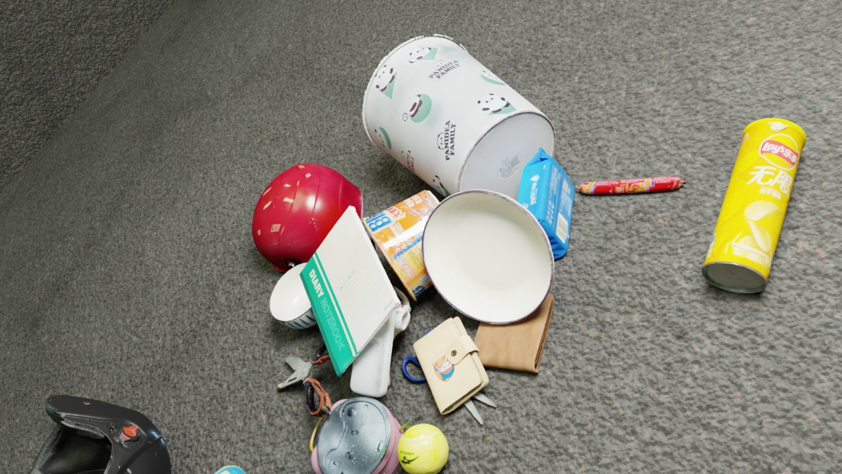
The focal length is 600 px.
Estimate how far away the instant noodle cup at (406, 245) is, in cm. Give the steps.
Edges: (374, 215), (416, 300)
Physical span across the line of sight ≈ 14.7 cm
Span in the image = √((416 − 374)² + (300 − 215)²) = 95 px
Distance from the camera = focal length × physical span ÷ span in the image = 600 × 14.7 ÷ 95 = 92.8 cm
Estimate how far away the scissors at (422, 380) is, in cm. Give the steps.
Edges: (408, 354), (495, 408)
Physical span across the line of sight ≈ 14.3 cm
Span in the image = √((495 − 408)² + (408 − 354)²) = 102 px
Distance from the camera = focal length × physical span ÷ span in the image = 600 × 14.3 ÷ 102 = 84.1 cm
